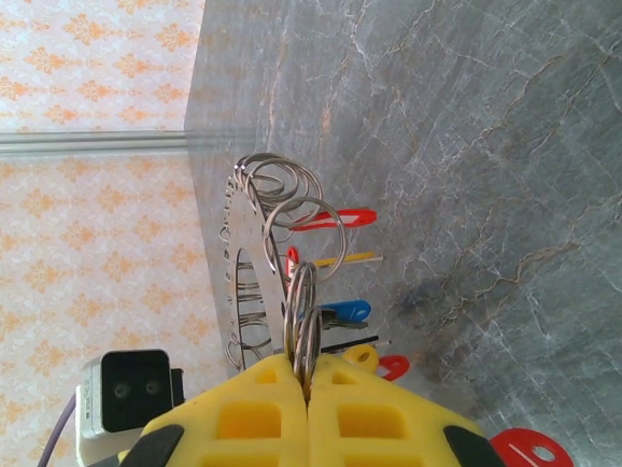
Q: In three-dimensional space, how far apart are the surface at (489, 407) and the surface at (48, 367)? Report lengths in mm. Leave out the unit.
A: 749
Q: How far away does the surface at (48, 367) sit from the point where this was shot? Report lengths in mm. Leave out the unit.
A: 708
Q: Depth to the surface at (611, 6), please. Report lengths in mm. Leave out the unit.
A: 125
